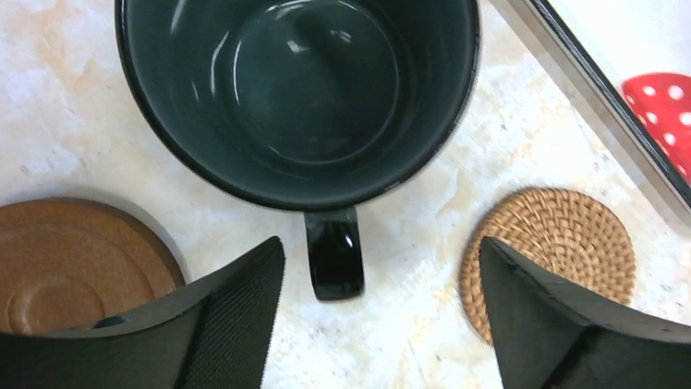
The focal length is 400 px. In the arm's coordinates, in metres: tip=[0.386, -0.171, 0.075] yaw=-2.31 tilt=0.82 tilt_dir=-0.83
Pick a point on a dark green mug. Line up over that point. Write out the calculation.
Dark green mug: at (300, 73)
Where the gripper would land: (371, 228)
Offset right in the image ≈ -0.034 m
Offset up in the image ≈ 0.073 m
Image right, in the arm's axes = (cos(yaw), sin(yaw)) = (cos(-2.31), sin(-2.31)) = (-0.674, -0.739)
Image up, in the arm's axes = (-sin(yaw), cos(yaw)) = (0.739, -0.674)
Move = offset right * image right + offset up * image up = -0.034 * (-0.674, -0.739) + 0.073 * (0.739, -0.674) = (0.077, -0.024) m
Target = tip + move = (0.386, -0.171) + (0.077, -0.024) = (0.463, -0.195) m
Distance to move = sqrt(0.077^2 + (-0.024)^2) = 0.081 m
Already lined up (within 0.02 m)? 0.081 >= 0.02, so no
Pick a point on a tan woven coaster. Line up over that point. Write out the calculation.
Tan woven coaster: at (555, 224)
Where the gripper would land: (371, 228)
Offset right in the image ≈ 0.098 m
Offset up in the image ≈ 0.001 m
Image right, in the arm's axes = (cos(yaw), sin(yaw)) = (cos(-2.31), sin(-2.31)) = (-0.674, -0.739)
Image up, in the arm's axes = (-sin(yaw), cos(yaw)) = (0.739, -0.674)
Move = offset right * image right + offset up * image up = 0.098 * (-0.674, -0.739) + 0.001 * (0.739, -0.674) = (-0.065, -0.073) m
Target = tip + move = (0.386, -0.171) + (-0.065, -0.073) = (0.321, -0.244) m
Distance to move = sqrt((-0.065)^2 + (-0.073)^2) = 0.098 m
Already lined up (within 0.02 m)? 0.098 >= 0.02, so no
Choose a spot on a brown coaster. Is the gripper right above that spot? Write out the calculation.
Brown coaster: at (79, 264)
Where the gripper would land: (371, 228)
Offset right in the image ≈ -0.133 m
Offset up in the image ≈ -0.014 m
Image right, in the arm's axes = (cos(yaw), sin(yaw)) = (cos(-2.31), sin(-2.31)) = (-0.674, -0.739)
Image up, in the arm's axes = (-sin(yaw), cos(yaw)) = (0.739, -0.674)
Move = offset right * image right + offset up * image up = -0.133 * (-0.674, -0.739) + (-0.014) * (0.739, -0.674) = (0.079, 0.108) m
Target = tip + move = (0.386, -0.171) + (0.079, 0.108) = (0.465, -0.063) m
Distance to move = sqrt(0.079^2 + 0.108^2) = 0.134 m
Lined up (within 0.02 m)? 0.134 >= 0.02, so no
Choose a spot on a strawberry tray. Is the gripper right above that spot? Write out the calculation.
Strawberry tray: at (661, 34)
Where the gripper would land: (371, 228)
Offset right in the image ≈ 0.153 m
Offset up in the image ≈ 0.102 m
Image right, in the arm's axes = (cos(yaw), sin(yaw)) = (cos(-2.31), sin(-2.31)) = (-0.674, -0.739)
Image up, in the arm's axes = (-sin(yaw), cos(yaw)) = (0.739, -0.674)
Move = offset right * image right + offset up * image up = 0.153 * (-0.674, -0.739) + 0.102 * (0.739, -0.674) = (-0.028, -0.182) m
Target = tip + move = (0.386, -0.171) + (-0.028, -0.182) = (0.358, -0.353) m
Distance to move = sqrt((-0.028)^2 + (-0.182)^2) = 0.184 m
Lined up (within 0.02 m)? 0.184 >= 0.02, so no
